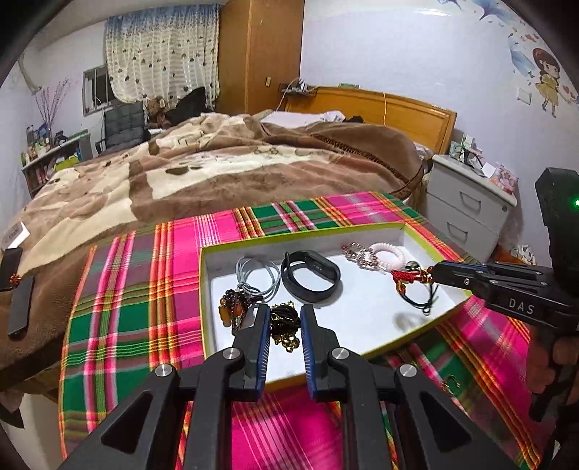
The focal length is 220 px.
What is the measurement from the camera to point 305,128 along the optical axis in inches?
42.42

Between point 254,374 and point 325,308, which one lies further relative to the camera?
point 325,308

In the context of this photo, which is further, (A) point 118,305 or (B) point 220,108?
(B) point 220,108

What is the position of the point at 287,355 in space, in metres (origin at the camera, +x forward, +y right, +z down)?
(0.171, 0.000, 0.085)

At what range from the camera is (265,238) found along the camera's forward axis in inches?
9.67

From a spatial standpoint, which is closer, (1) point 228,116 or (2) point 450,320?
(2) point 450,320

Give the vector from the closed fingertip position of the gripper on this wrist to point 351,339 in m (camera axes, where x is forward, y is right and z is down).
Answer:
(0.054, 0.058, 0.044)

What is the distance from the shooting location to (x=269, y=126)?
1263mm

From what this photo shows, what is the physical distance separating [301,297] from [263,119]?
1716 millimetres

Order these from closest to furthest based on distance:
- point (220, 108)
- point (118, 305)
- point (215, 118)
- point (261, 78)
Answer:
point (118, 305) < point (215, 118) < point (261, 78) < point (220, 108)

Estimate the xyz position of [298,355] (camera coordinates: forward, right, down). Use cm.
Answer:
(17.1, 0.9, 8.6)

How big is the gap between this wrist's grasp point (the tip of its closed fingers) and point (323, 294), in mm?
89

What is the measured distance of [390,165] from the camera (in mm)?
760

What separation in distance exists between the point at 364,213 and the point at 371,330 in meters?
0.240

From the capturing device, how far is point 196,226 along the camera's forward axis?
312 mm

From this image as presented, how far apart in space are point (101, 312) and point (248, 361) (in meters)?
0.216

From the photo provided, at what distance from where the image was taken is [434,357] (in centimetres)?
16.5

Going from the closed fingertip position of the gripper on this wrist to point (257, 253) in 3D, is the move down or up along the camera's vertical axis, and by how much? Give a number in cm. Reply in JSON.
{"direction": "up", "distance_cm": 3.3}

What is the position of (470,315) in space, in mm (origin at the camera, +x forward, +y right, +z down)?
(202, 233, 80)

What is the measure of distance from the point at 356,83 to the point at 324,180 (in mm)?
1272

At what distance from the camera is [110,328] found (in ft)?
0.538

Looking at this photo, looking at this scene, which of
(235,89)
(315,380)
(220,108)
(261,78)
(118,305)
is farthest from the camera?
(220,108)

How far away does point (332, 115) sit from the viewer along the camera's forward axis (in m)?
1.348

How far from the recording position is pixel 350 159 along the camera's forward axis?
79.4 centimetres

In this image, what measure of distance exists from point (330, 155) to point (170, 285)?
32.69 inches

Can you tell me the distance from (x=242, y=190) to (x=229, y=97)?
1.859m

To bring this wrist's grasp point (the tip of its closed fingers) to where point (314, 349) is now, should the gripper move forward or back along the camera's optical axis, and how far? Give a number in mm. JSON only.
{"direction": "back", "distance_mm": 49}
